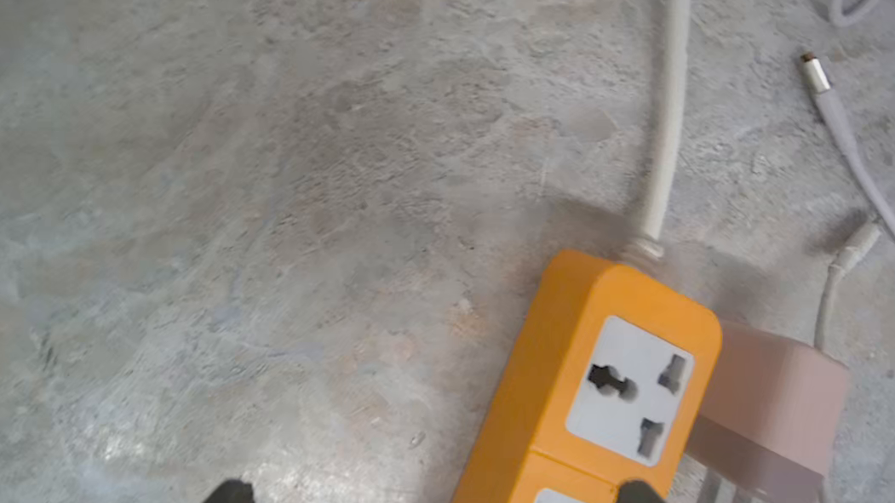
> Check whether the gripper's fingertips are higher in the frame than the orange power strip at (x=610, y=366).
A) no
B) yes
A
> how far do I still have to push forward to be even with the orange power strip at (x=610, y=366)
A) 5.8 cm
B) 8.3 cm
A
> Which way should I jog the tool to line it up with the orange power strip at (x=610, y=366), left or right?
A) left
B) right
B
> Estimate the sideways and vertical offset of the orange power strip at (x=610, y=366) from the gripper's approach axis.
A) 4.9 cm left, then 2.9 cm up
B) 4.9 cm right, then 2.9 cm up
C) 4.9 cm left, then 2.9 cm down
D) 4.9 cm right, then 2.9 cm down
D
